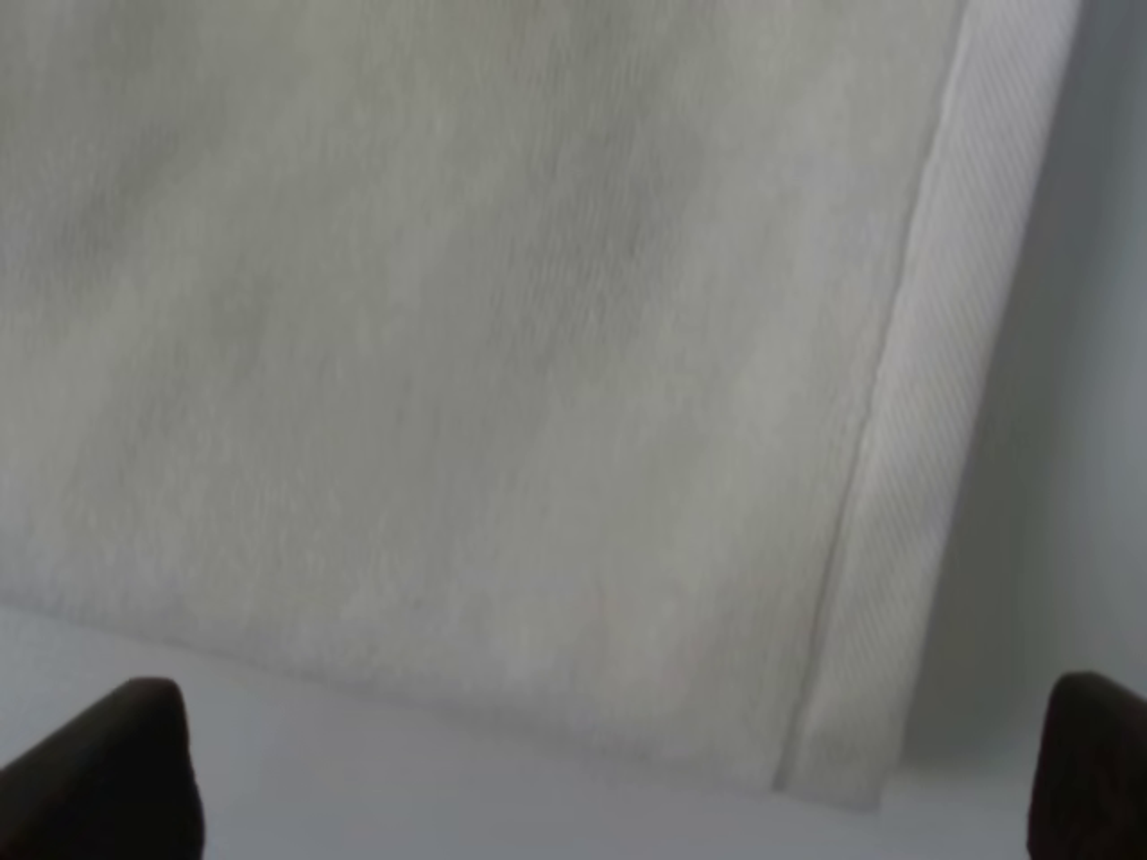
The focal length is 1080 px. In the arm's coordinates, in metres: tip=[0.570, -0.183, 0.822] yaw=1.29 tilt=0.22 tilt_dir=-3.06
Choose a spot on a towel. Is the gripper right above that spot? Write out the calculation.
Towel: pixel (448, 357)
Going straight down, the gripper lands at: (631, 504)
Gap right in the image ~ -0.035 m
Gap up in the image ~ 0.028 m
Image right, in the arm's axes = (cos(yaw), sin(yaw)) = (cos(1.29), sin(1.29)) = (0.277, 0.961)
Image up, in the arm's axes = (-sin(yaw), cos(yaw)) = (-0.961, 0.277)
Move = gap right * image right + gap up * image up = -0.035 * (0.277, 0.961) + 0.028 * (-0.961, 0.277) = (-0.037, -0.026) m
Target = tip + move = (0.570, -0.183) + (-0.037, -0.026) = (0.533, -0.209) m
Length of the move = sqrt((-0.037)**2 + (-0.026)**2) = 0.045 m
Lined up (within 0.02 m)? 0.045 >= 0.02, so no
